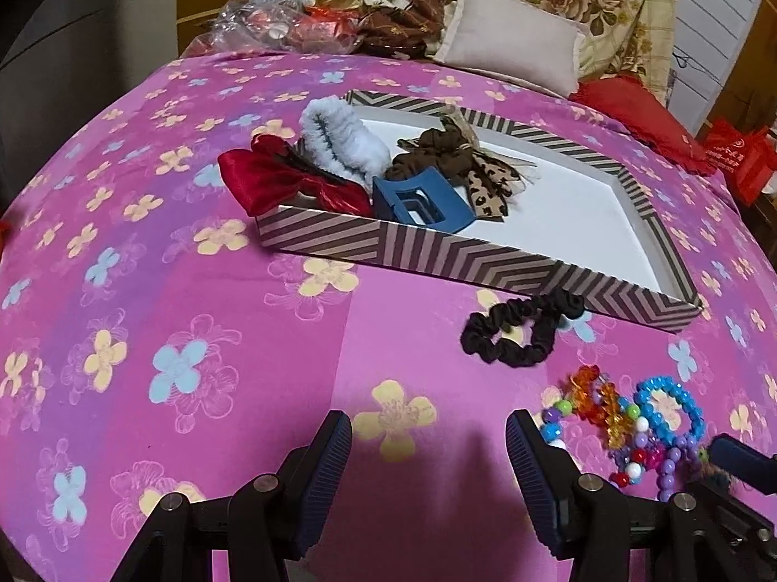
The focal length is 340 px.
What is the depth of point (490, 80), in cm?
51.9
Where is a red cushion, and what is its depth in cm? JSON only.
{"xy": [620, 98], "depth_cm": 61.0}
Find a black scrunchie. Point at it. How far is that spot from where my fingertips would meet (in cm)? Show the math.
Where the fingertips would meet: pixel (429, 418), depth ≈ 13.1 cm
Black scrunchie: pixel (547, 309), depth ≈ 19.0 cm
Ahead = object depth − fingertip depth = 19.0 − 13.1 = 5.9 cm
Right of the fingertips ≈ 6.9 cm
Down from the fingertips ≈ -4.7 cm
Distance = √(ahead² + right² + down²) = √(5.9² + 6.9² + (-4.7)²) = 10.2 cm
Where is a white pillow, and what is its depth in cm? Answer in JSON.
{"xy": [534, 50], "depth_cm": 65.1}
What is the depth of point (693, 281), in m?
0.219
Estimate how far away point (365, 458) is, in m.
0.144
